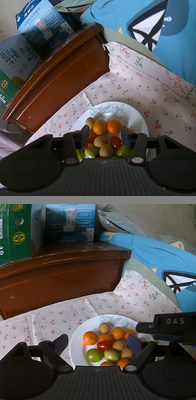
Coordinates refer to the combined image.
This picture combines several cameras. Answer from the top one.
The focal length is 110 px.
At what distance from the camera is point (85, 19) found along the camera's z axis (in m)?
0.34

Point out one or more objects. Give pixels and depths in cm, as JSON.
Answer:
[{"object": "white plate", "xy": [137, 119], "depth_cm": 20.8}, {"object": "big blue plush cushion", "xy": [188, 45], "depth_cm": 7.9}, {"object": "brown wooden cabinet", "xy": [57, 81], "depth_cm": 34.0}, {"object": "red cherry tomato", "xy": [115, 141], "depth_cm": 19.4}]

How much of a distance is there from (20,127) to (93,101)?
1.683 ft

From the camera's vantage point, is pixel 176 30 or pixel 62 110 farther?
pixel 62 110

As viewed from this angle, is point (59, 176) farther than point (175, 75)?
No

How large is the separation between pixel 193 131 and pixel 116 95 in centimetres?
20.9

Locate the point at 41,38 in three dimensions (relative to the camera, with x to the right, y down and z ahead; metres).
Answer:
(-0.275, -0.285, 0.436)

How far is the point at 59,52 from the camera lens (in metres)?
0.28

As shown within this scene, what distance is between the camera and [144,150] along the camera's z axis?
64 mm

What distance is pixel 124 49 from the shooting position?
23.5 cm

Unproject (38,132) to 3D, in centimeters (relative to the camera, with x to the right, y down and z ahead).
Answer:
(-24.8, 13.9, 39.7)

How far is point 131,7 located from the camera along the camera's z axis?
0.11 metres

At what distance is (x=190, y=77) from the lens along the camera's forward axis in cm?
10.3

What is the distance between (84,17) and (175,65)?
367 mm

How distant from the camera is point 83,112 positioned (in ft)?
1.07

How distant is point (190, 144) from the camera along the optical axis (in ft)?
0.41

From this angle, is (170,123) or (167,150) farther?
(170,123)

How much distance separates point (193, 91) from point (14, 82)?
425 millimetres
